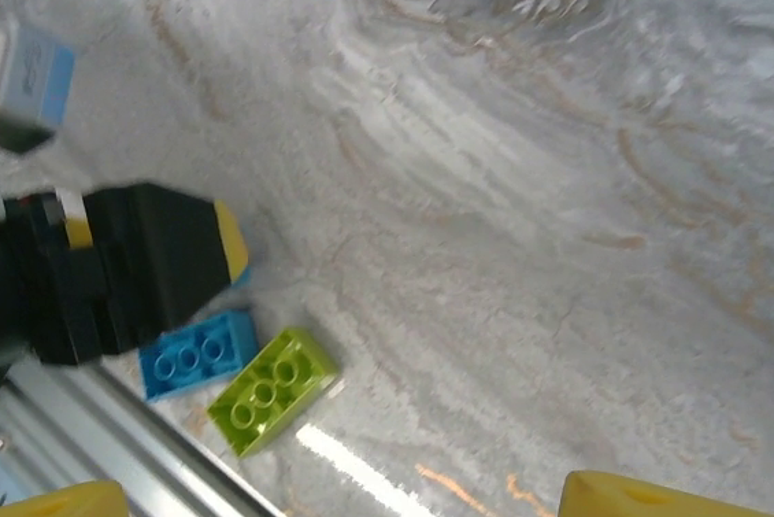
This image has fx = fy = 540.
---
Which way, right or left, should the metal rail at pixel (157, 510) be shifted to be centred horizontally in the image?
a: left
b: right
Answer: b: right
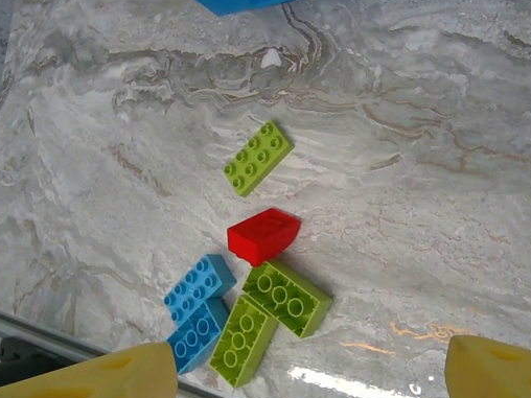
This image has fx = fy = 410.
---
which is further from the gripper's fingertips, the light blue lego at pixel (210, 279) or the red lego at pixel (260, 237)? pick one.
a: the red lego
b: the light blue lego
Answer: b: the light blue lego
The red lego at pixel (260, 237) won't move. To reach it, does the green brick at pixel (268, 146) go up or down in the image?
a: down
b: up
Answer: a: down
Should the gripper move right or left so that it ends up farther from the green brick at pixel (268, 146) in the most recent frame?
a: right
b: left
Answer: a: right
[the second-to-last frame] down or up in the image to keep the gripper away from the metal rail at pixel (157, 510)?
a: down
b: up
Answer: b: up
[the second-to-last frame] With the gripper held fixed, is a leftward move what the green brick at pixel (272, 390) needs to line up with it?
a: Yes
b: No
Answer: b: No
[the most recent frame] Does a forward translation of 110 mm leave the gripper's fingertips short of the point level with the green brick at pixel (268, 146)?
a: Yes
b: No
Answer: a: Yes
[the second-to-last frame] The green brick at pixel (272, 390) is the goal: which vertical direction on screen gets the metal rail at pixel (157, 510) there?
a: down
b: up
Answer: b: up
